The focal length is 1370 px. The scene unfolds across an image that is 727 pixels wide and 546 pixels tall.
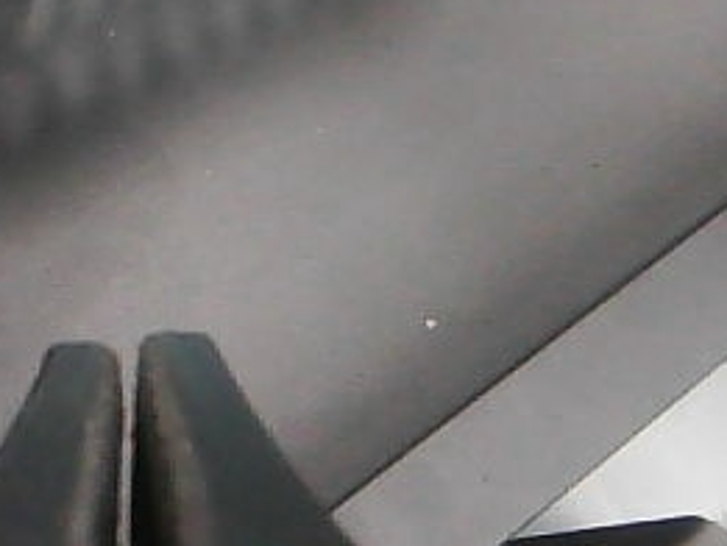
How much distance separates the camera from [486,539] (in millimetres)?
295

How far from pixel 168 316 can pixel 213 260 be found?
0.019 metres

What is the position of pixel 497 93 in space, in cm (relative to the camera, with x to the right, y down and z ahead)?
(3.8, -5.1, 40.0)

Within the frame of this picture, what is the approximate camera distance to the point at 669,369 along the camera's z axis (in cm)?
31.4

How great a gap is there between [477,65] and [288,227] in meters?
0.077

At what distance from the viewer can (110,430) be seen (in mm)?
100

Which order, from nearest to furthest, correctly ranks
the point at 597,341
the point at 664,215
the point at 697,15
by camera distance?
1. the point at 597,341
2. the point at 664,215
3. the point at 697,15

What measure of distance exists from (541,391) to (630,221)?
10.0 centimetres

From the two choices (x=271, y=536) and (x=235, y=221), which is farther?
(x=235, y=221)

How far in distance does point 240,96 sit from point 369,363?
0.081 meters

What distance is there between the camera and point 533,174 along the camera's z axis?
0.392 metres

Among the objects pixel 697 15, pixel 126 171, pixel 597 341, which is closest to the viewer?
pixel 597 341

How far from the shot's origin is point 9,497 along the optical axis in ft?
0.293

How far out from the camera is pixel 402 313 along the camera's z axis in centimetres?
36.8

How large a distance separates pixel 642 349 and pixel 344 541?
231mm

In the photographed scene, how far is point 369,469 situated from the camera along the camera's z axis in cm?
35.0

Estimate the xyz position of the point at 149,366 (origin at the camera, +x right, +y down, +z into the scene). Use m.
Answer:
(-0.018, 0.008, 0.115)

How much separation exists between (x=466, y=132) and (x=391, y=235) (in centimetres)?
4.0

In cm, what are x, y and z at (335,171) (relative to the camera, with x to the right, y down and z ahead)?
(-0.7, -2.7, 37.9)

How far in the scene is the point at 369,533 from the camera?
290mm

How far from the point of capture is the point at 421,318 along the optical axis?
0.369m

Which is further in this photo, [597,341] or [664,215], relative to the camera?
[664,215]
